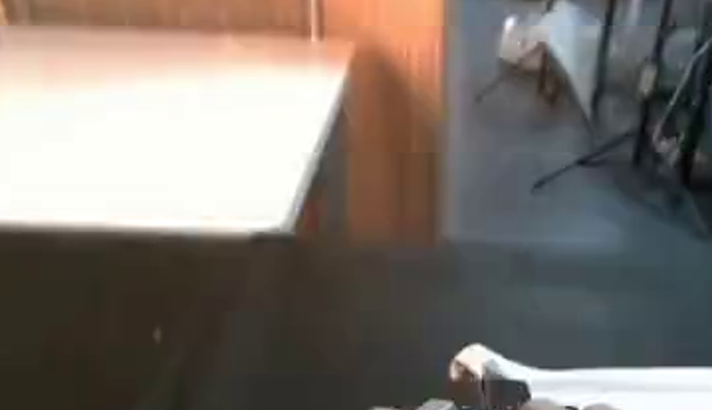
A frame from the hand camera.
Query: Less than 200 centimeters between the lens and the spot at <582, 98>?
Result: nope
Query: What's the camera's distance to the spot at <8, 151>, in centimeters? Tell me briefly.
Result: The spot at <8, 151> lies at roughly 63.3 centimeters from the camera.
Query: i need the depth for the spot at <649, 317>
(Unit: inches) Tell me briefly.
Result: Measured from the camera, the spot at <649, 317> is 14.9 inches away.
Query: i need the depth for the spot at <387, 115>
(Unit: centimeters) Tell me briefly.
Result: Looking through the camera, the spot at <387, 115> is about 98.4 centimeters away.
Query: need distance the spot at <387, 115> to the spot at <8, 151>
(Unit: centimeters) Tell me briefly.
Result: The distance of the spot at <387, 115> from the spot at <8, 151> is about 50.7 centimeters.
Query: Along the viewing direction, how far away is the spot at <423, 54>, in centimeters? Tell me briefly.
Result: The spot at <423, 54> sits 88.1 centimeters from the camera.
